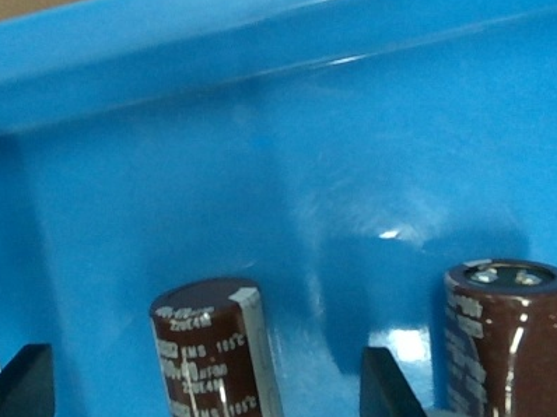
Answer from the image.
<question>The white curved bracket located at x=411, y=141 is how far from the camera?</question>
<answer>I can't tell, because I don't see any white curved bracket.</answer>
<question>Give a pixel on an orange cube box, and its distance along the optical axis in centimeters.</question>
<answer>I can't find the orange cube box in this picture.</answer>
